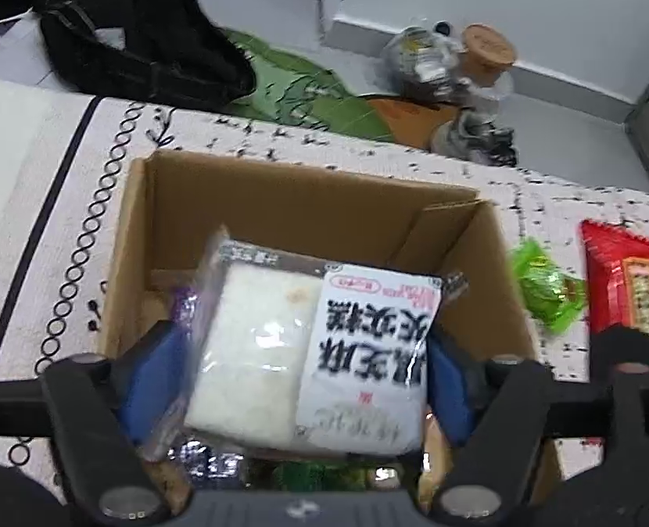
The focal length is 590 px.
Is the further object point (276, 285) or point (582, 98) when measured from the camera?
point (582, 98)

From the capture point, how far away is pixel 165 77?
843 mm

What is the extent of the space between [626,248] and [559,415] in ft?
0.315

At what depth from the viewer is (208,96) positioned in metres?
0.936

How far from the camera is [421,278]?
0.136m

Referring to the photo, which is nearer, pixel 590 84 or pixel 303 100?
pixel 303 100

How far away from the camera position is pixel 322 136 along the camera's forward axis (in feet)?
1.288

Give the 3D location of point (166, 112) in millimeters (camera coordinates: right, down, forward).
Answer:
(-105, -99, 367)

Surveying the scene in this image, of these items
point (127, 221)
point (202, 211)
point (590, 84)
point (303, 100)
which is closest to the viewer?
point (127, 221)

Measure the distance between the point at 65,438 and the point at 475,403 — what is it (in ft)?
0.217

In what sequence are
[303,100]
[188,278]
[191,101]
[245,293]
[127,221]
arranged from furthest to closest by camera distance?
[303,100]
[191,101]
[188,278]
[127,221]
[245,293]

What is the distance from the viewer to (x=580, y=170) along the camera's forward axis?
1.318 meters

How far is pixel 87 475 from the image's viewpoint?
6.5cm

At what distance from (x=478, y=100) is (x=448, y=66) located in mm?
108

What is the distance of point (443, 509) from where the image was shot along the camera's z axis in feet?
0.205

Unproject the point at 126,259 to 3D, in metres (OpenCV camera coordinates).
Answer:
(-0.070, -0.001, 0.199)

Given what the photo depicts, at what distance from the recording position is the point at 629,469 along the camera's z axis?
64 millimetres

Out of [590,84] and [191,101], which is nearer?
[191,101]

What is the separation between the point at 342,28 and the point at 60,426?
1349 mm

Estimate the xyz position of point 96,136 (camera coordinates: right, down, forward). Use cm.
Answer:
(-14.4, -7.8, 34.0)

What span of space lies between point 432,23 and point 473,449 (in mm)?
1399

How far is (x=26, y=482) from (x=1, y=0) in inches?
47.65

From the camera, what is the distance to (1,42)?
0.818 meters
